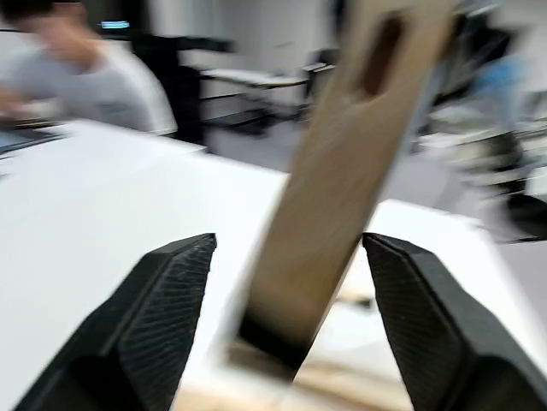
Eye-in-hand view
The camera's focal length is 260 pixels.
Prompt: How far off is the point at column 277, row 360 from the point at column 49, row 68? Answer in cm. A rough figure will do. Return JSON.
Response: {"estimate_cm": 121}

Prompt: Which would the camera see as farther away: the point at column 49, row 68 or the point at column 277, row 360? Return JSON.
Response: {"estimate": "point at column 49, row 68"}

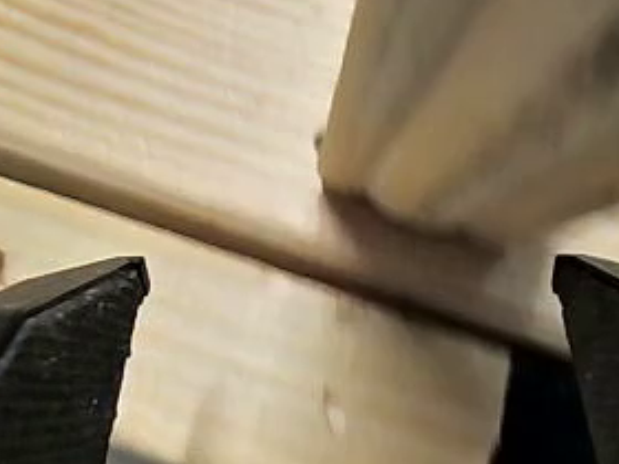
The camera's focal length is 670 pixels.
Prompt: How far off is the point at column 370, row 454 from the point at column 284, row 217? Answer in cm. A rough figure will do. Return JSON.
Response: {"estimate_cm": 4}

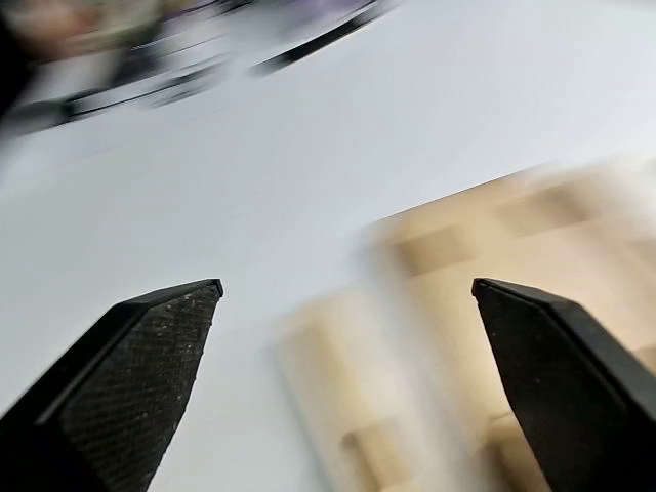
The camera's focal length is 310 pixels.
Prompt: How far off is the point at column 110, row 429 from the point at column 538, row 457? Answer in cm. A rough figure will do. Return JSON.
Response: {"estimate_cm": 9}

